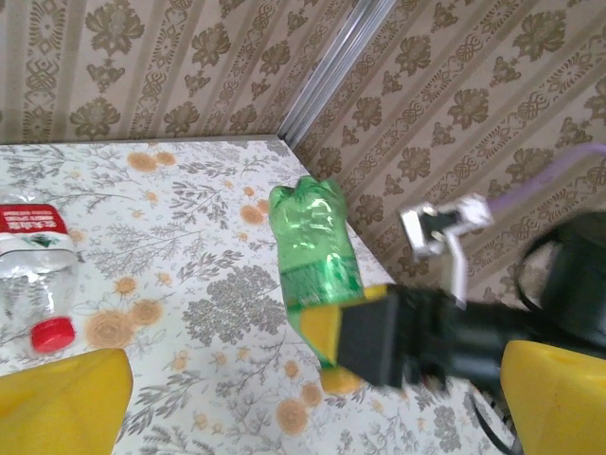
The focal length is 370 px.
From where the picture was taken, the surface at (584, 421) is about 7 centimeters away.
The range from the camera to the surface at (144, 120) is 58 centimeters.
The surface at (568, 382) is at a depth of 7 centimeters.
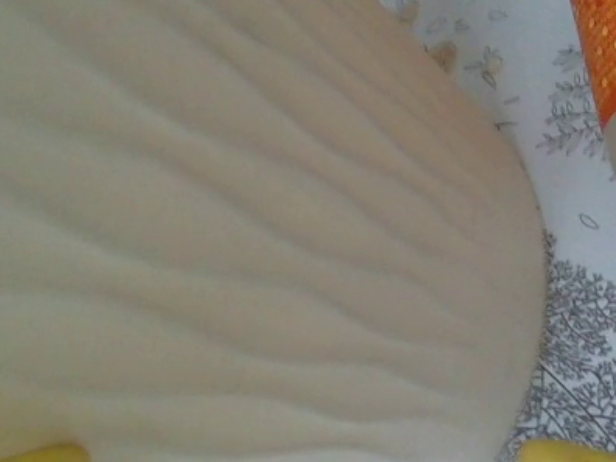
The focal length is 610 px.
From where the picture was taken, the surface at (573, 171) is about 21 centimeters away.
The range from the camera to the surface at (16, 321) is 8 centimeters.
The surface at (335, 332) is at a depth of 13 centimeters.
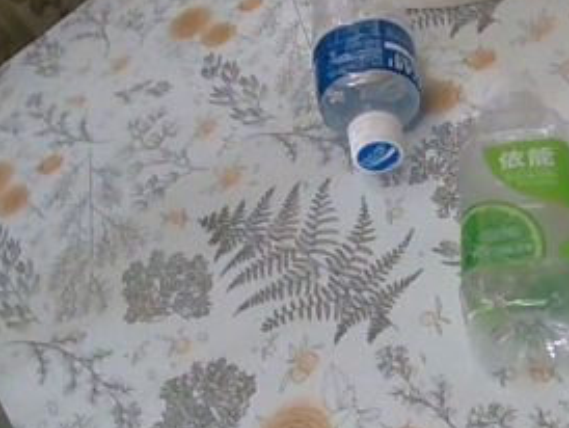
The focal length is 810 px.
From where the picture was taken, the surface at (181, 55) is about 65 centimeters away.
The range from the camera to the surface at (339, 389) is 42 centimeters.
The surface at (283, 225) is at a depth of 50 centimeters.
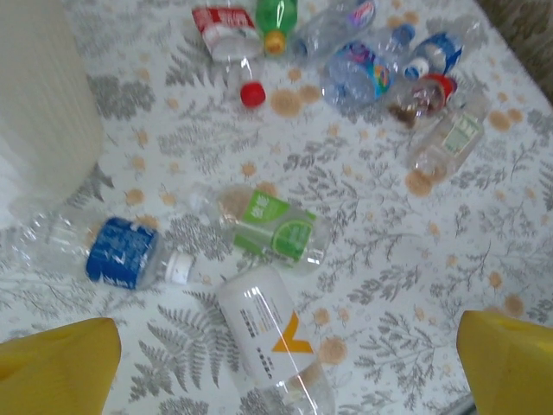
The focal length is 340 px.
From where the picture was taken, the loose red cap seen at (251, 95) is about 43 centimeters away.
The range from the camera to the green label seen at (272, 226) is 35 centimeters.
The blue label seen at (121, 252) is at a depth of 30 centimeters.
